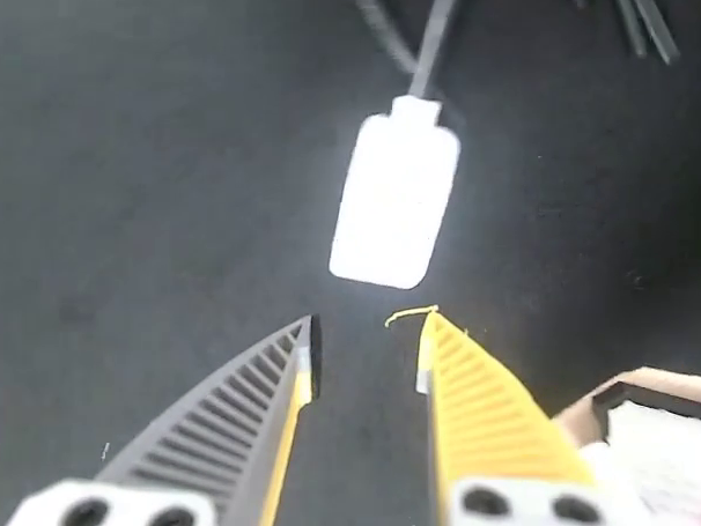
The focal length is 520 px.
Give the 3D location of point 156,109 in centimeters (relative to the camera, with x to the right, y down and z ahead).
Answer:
(-6.2, -4.9, 16.7)

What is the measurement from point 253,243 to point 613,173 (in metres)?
0.12

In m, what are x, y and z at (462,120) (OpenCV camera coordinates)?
(0.036, -0.046, 0.169)

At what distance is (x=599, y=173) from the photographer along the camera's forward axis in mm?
178

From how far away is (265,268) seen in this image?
19.2 centimetres

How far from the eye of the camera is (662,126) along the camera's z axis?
171 mm

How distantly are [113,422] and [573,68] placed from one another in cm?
22.0

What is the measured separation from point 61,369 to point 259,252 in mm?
97

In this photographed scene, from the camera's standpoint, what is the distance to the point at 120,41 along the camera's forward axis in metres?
0.16

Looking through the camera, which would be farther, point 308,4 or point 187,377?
point 187,377

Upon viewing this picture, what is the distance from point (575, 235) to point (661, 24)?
0.229 feet

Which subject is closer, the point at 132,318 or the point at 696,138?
the point at 696,138

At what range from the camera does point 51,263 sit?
19.0cm

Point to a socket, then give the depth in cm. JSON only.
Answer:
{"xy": [395, 205], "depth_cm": 17.4}

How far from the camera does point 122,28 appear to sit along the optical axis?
0.514ft

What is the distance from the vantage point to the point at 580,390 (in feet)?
0.72

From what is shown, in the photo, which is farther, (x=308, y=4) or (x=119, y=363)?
(x=119, y=363)

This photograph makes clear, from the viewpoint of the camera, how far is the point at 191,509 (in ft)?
0.24
